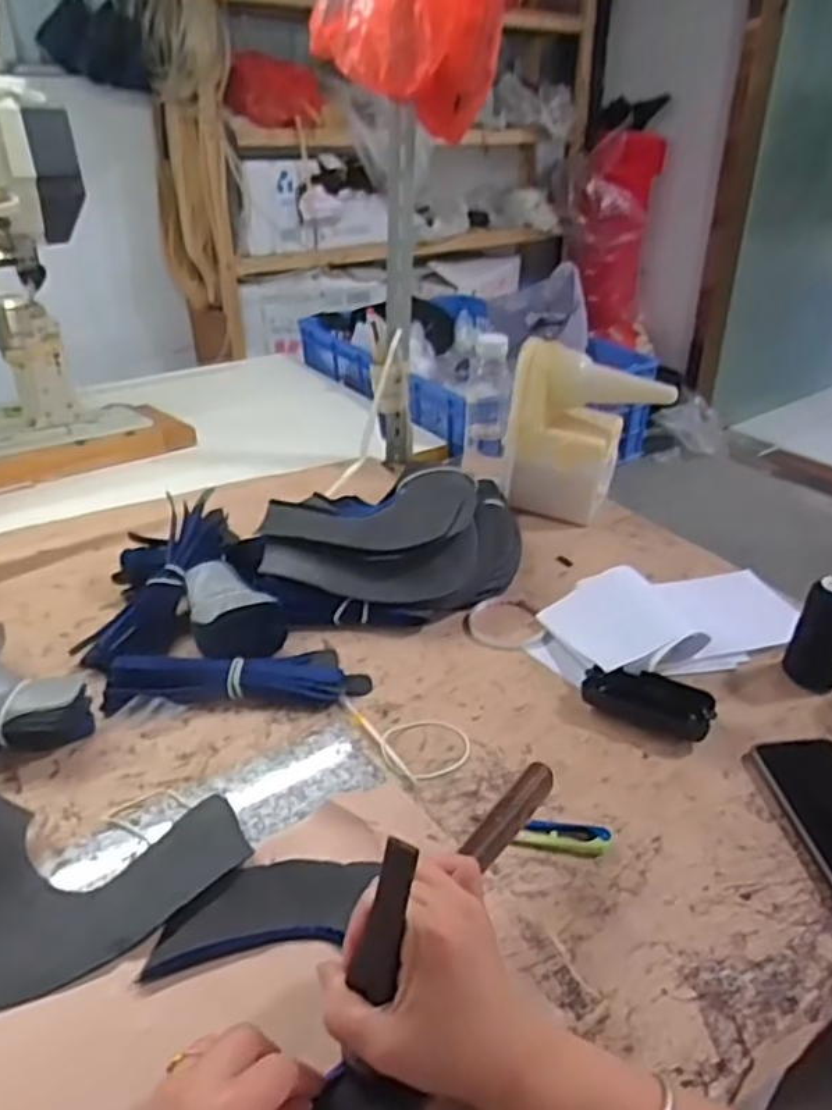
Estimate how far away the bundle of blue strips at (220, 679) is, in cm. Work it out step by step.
Edge pixels: (105, 686), (370, 677)
Actual size ~ 23.6 cm
Apparent size = sqrt((370 - 105)**2 + (686 - 677)**2) = 265 px
Focal length ~ 780 px
Distance = focal length * actual size / apparent size = 780 * 23.6 / 265 = 69.5 cm
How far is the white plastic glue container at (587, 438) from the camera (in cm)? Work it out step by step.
Edge pixels: (588, 355), (528, 512)
Actual size ~ 20.7 cm
Apparent size = sqrt((588 - 528)**2 + (512 - 355)**2) = 168 px
Distance = focal length * actual size / apparent size = 780 * 20.7 / 168 = 96.1 cm
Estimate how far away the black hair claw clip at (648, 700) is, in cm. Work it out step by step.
Edge pixels: (582, 680), (711, 724)
Actual size ~ 12.1 cm
Apparent size = sqrt((711 - 582)**2 + (724 - 680)**2) = 136 px
Distance = focal length * actual size / apparent size = 780 * 12.1 / 136 = 69.4 cm
